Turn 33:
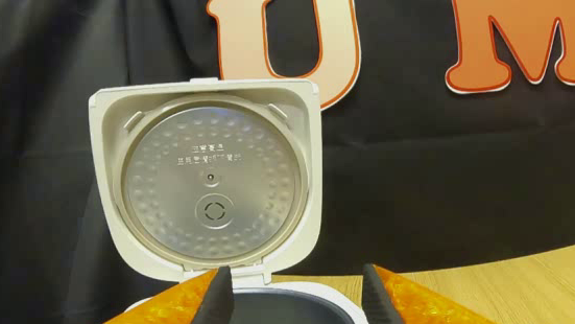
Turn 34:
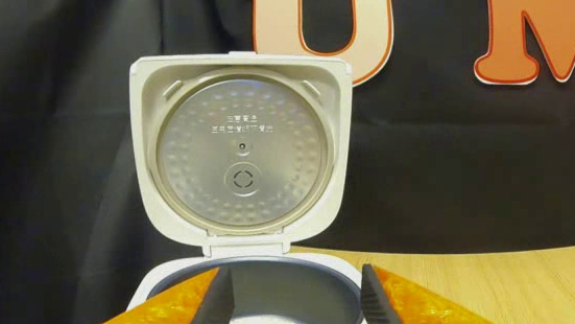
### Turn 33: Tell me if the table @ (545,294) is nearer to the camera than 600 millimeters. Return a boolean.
true

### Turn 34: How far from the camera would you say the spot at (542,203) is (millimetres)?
It's about 502 millimeters away.

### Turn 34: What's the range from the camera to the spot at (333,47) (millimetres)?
Depth: 576 millimeters.

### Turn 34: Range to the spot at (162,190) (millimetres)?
I'd say 346 millimeters.

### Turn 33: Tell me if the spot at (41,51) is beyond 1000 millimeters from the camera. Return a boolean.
false

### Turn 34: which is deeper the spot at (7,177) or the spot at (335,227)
That would be the spot at (335,227).

